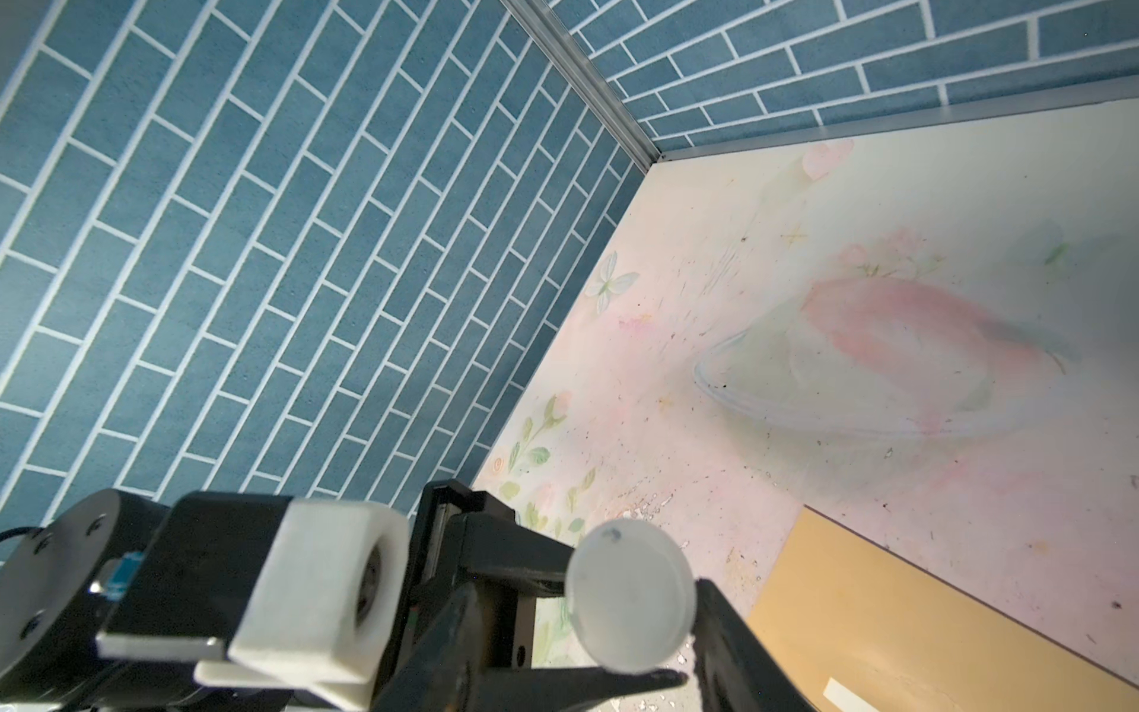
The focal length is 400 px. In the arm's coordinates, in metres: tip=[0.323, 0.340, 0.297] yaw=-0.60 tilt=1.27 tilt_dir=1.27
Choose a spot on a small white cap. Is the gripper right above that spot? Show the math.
Small white cap: at (630, 587)
Spot straight below the gripper: (879, 671)
Offset right in the picture ≈ 0.017 m, ignoring height (the point only appears left of the landing spot because of the viewpoint)
Offset up in the picture ≈ 0.000 m
Picture right, in the arm's axes = (cos(yaw), sin(yaw)) = (cos(-0.60), sin(-0.60)) = (0.825, -0.565)
Picture up, in the arm's axes = (-sin(yaw), cos(yaw)) = (0.565, 0.825)
Move = offset right × picture right + offset up × picture up = 0.017 × (0.825, -0.565) + 0.000 × (0.565, 0.825) = (0.014, -0.010) m
New position = tip + move = (0.323, 0.340) + (0.014, -0.010) = (0.337, 0.330) m
Distance to move = √(0.014² + (-0.010)²) = 0.017 m
Lined up (within 0.02 m)? 0.017 < 0.02, so yes
